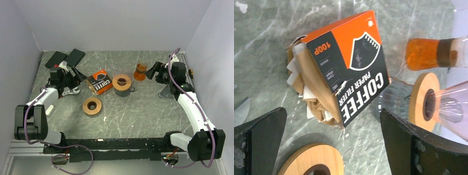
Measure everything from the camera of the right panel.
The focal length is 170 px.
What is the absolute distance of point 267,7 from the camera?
20.5 centimetres

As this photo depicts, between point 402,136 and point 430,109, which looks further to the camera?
point 430,109

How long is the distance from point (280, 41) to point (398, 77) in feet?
1.042

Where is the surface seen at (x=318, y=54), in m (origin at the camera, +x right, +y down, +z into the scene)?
(-0.038, -0.039, 0.200)

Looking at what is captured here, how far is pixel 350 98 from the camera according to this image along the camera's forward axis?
0.817 feet

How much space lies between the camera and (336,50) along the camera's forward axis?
0.219m

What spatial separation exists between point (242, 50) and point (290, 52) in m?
0.054

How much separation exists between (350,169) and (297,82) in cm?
22.6

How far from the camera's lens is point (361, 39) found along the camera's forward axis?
0.250m

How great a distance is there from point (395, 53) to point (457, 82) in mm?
502

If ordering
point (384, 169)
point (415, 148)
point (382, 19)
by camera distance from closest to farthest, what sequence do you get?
point (415, 148)
point (382, 19)
point (384, 169)

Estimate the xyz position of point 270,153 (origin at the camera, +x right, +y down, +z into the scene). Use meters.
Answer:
(-0.055, 0.045, 0.111)

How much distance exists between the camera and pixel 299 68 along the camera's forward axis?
21.3cm

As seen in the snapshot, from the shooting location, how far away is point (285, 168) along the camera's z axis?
0.708 ft

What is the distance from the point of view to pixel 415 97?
0.938ft

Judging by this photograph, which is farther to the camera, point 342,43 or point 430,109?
point 430,109

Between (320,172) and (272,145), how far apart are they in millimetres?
182

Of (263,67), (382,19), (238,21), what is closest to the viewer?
(238,21)

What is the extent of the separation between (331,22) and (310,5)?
0.144ft

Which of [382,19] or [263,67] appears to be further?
[382,19]

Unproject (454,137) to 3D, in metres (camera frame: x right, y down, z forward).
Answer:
(0.457, 0.224, 0.780)

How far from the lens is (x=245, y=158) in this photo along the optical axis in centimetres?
8.1

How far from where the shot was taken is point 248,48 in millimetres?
194
